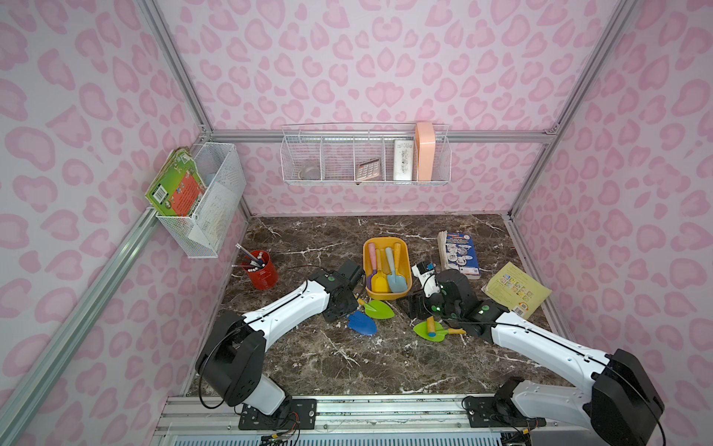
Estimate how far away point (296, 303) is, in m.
0.536
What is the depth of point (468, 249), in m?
1.079
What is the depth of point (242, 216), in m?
1.239
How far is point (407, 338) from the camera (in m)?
0.884
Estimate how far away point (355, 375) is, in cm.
81.5
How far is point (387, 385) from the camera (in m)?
0.798
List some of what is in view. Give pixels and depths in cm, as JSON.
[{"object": "red pen cup", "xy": [257, 263], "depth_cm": 97.1}]
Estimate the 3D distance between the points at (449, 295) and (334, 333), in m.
0.430
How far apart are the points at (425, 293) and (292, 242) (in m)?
0.633
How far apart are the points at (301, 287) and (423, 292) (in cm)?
32.3
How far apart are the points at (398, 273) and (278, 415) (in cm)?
57.1
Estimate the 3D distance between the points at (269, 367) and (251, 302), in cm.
23.8
